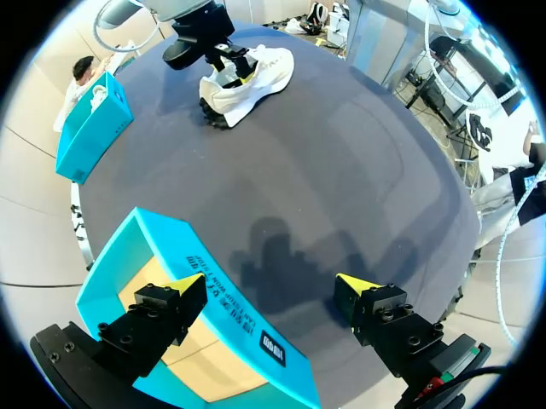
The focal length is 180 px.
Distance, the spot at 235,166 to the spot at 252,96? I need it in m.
They're about 0.159 m apart.
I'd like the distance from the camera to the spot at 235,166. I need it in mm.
Close to 335 mm.
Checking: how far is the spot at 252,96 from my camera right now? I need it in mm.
327 mm.
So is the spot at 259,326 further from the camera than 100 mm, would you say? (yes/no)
Yes.
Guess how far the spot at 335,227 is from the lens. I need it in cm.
I'd estimate 30.6 cm.
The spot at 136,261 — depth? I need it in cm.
I'd estimate 25.8 cm.
